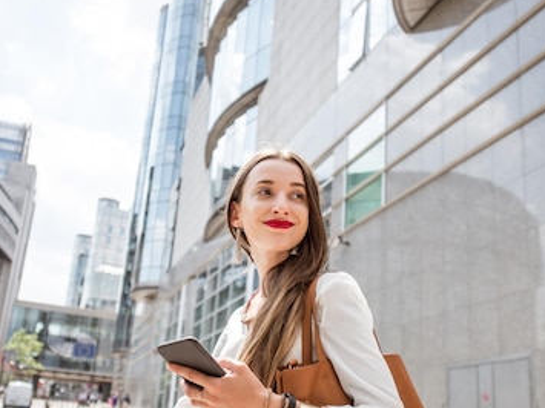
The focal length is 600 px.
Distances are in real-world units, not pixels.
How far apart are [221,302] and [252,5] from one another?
18.0 meters

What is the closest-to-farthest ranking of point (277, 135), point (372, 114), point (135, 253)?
1. point (372, 114)
2. point (277, 135)
3. point (135, 253)

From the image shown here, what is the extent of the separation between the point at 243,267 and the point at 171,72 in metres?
44.4

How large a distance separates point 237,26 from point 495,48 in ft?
84.6

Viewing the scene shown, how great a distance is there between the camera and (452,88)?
51.3ft

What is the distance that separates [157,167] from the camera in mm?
63582

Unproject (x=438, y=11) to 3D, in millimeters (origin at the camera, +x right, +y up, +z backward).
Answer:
(4498, 5212, -16963)

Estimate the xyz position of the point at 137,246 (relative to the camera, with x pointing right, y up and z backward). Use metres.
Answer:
(-14.73, -4.63, -64.32)

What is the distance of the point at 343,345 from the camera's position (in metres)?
1.31

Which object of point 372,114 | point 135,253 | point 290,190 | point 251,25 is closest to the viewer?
point 290,190

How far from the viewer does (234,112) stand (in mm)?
35994

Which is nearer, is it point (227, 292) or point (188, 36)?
point (227, 292)

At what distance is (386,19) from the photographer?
19.5 metres

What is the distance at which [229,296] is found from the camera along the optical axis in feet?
102

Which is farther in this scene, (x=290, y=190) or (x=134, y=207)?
(x=134, y=207)

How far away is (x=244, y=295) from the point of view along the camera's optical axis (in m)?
28.4

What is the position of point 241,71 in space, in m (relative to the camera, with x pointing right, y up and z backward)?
(-1.82, 7.67, -35.44)

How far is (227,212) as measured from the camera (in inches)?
78.6

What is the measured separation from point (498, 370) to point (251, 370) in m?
12.2

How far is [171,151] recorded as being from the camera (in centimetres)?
6278

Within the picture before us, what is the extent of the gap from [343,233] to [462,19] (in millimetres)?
7179

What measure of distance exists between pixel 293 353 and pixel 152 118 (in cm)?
7290
